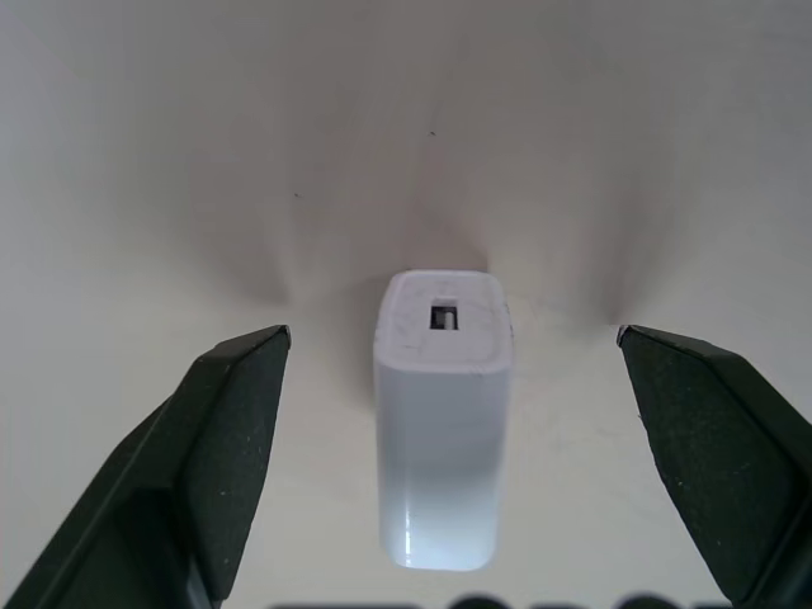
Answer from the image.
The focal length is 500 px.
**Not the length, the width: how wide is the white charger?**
2.2 centimetres

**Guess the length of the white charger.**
5.8 centimetres

